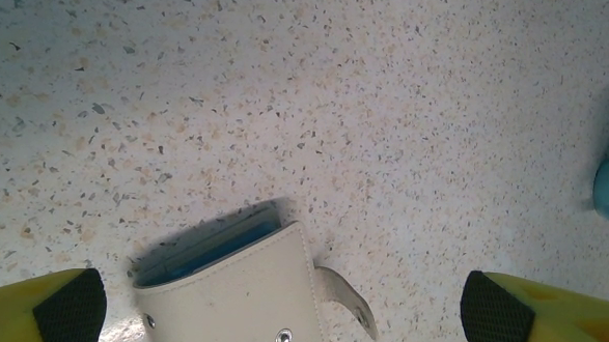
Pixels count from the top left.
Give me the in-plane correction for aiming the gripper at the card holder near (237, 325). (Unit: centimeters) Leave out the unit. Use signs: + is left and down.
[1.9, 7.7]
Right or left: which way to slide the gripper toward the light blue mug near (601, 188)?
right
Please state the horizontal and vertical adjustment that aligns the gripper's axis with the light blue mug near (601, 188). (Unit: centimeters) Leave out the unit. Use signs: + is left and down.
[-31.1, 14.4]
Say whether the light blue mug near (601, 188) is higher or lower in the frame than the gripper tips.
higher
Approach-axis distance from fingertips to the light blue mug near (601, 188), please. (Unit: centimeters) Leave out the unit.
26.7
